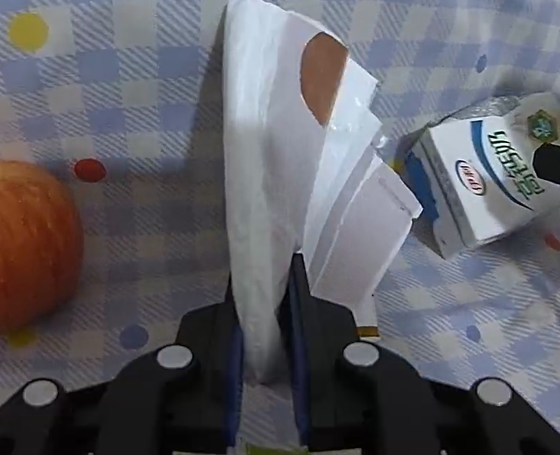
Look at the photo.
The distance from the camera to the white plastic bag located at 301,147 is 129 millimeters.
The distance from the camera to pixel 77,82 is 142 millimeters.
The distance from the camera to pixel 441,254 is 223 millimeters.
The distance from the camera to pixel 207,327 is 94 millimeters.
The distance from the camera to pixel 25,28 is 117 millimeters.
